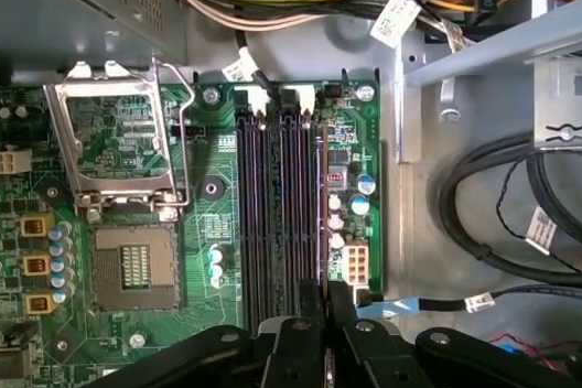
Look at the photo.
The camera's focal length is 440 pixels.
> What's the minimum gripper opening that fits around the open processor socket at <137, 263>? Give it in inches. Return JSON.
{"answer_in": 1.6}
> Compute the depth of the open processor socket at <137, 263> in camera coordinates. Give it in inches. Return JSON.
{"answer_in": 8.2}
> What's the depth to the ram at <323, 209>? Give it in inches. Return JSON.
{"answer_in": 7.9}
